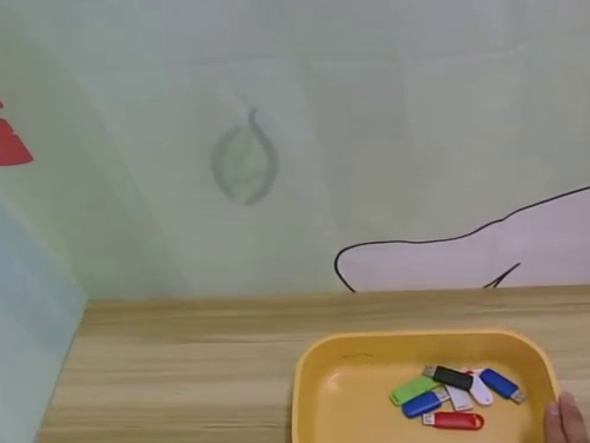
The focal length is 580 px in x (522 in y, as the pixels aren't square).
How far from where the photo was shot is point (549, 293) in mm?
657

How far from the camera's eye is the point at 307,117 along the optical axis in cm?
50.5

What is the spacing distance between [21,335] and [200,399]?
0.20 meters

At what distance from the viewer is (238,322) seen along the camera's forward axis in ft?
2.24

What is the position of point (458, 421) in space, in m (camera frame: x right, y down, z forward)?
(0.162, 0.219, 0.552)

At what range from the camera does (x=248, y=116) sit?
50.7cm

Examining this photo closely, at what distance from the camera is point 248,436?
57.8cm

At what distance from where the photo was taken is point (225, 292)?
2.311 ft

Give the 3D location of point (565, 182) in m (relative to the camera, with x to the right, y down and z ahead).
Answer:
(0.255, -0.040, 0.546)

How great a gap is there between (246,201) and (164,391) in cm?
25.5

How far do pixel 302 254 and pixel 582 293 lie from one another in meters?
0.32

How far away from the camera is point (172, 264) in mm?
665

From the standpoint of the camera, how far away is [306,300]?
69.7 cm

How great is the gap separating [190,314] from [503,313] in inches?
14.44

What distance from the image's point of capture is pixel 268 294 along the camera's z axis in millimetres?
699

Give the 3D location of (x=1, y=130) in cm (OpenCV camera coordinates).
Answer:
(-26.2, -8.9, 52.5)
